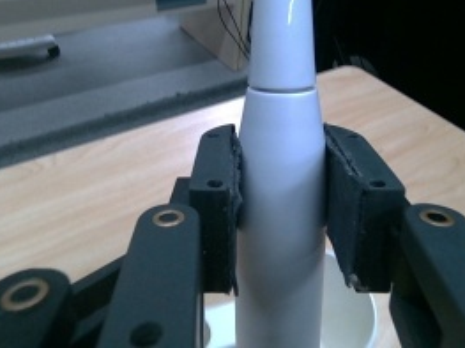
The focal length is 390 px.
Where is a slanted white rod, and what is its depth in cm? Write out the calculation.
Location: (282, 135)
Opposite edges: (239, 136), (322, 136)
Apparent size = 322 - 239 = 83 px
Actual size ≈ 2.0 cm
Depth = focal length · actual size / apparent size = 390 · 2.0 / 83 = 9.4 cm
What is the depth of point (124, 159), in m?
0.437
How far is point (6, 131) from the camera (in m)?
1.379
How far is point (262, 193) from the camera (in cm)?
9.2
